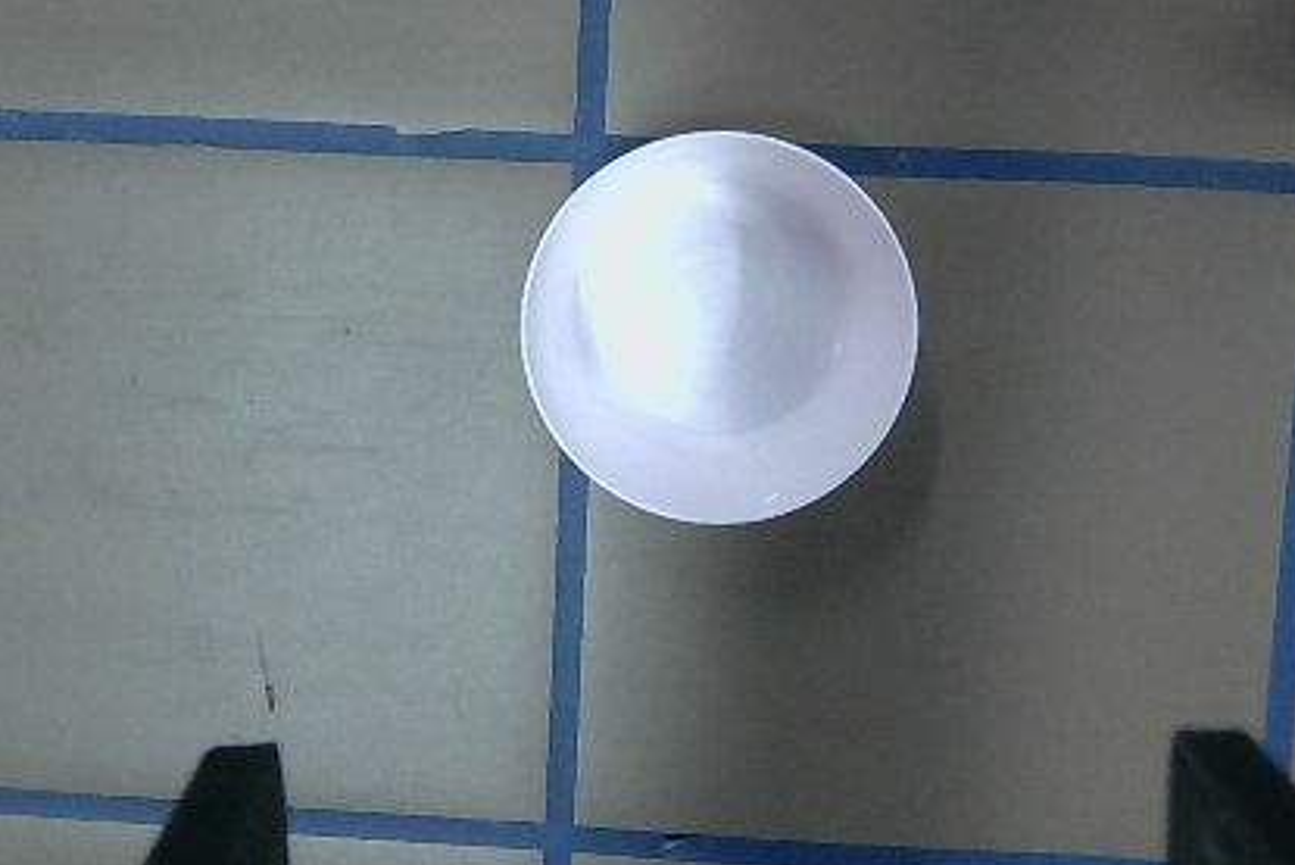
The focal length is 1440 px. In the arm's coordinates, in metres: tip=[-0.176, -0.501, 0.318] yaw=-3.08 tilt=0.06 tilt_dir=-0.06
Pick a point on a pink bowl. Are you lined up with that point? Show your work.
Pink bowl: pixel (719, 320)
Where the gripper would land: (698, 329)
Gap right in the image ≈ 0.006 m
Gap up in the image ≈ 0.003 m
Image right, in the arm's axes = (cos(yaw), sin(yaw)) = (cos(-3.08), sin(-3.08)) = (-0.998, -0.062)
Image up, in the arm's axes = (-sin(yaw), cos(yaw)) = (0.062, -0.998)
Move = gap right × image right + gap up × image up = 0.006 × (-0.998, -0.062) + 0.003 × (0.062, -0.998) = (-0.006, -0.003) m
Target = tip + move = (-0.176, -0.501) + (-0.006, -0.003) = (-0.182, -0.504) m
Distance to move = √((-0.006)² + (-0.003)²) = 0.007 m
Lined up (within 0.02 m)? 0.007 < 0.02, so yes
